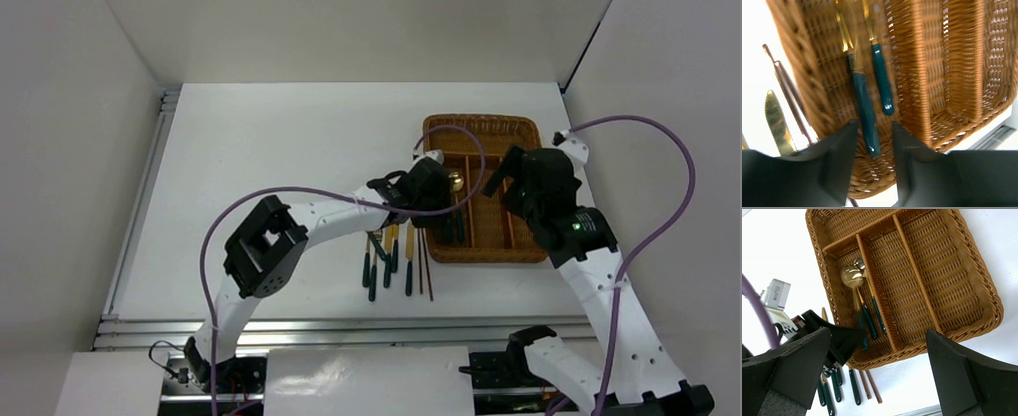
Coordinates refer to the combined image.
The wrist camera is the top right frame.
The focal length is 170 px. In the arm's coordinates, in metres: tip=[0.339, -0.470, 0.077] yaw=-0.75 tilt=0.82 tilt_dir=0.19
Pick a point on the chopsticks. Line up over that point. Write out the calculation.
Chopsticks: at (789, 95)
Where the gripper would land: (853, 111)
Offset right in the picture ≈ -0.059 m
Offset up in the picture ≈ 0.023 m
Picture right, in the arm's axes = (cos(yaw), sin(yaw)) = (cos(-0.75), sin(-0.75)) = (0.732, -0.682)
Picture up, in the arm's axes = (-sin(yaw), cos(yaw)) = (0.682, 0.732)
Move = offset right × picture right + offset up × picture up = -0.059 × (0.732, -0.682) + 0.023 × (0.682, 0.732) = (-0.028, 0.057) m
New position = tip + move = (0.339, -0.470) + (-0.028, 0.057) = (0.311, -0.413) m
Length of the move = √((-0.028)² + 0.057²) = 0.064 m
Lined up before the move (within 0.02 m)? 0.064 ≥ 0.02, so no
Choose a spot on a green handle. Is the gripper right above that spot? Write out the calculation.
Green handle: at (867, 116)
Where the gripper would land: (853, 111)
Offset right in the picture ≈ 0.011 m
Offset up in the picture ≈ -0.005 m
Picture right, in the arm's axes = (cos(yaw), sin(yaw)) = (cos(-0.75), sin(-0.75)) = (0.732, -0.682)
Picture up, in the arm's axes = (-sin(yaw), cos(yaw)) = (0.682, 0.732)
Move = offset right × picture right + offset up × picture up = 0.011 × (0.732, -0.682) + (-0.005) × (0.682, 0.732) = (0.005, -0.011) m
New position = tip + move = (0.339, -0.470) + (0.005, -0.011) = (0.344, -0.481) m
Length of the move = √(0.005² + (-0.011)²) = 0.012 m
Lined up (within 0.02 m)? 0.012 < 0.02, so yes
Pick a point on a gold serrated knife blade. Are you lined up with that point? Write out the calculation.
Gold serrated knife blade: at (776, 123)
Where the gripper would land: (853, 111)
Offset right in the picture ≈ -0.074 m
Offset up in the picture ≈ -0.003 m
Picture right, in the arm's axes = (cos(yaw), sin(yaw)) = (cos(-0.75), sin(-0.75)) = (0.732, -0.682)
Picture up, in the arm's axes = (-sin(yaw), cos(yaw)) = (0.682, 0.732)
Move = offset right × picture right + offset up × picture up = -0.074 × (0.732, -0.682) + (-0.003) × (0.682, 0.732) = (-0.056, 0.048) m
New position = tip + move = (0.339, -0.470) + (-0.056, 0.048) = (0.283, -0.422) m
Length of the move = √((-0.056)² + 0.048²) = 0.074 m
Lined up (within 0.02 m)? 0.074 ≥ 0.02, so no
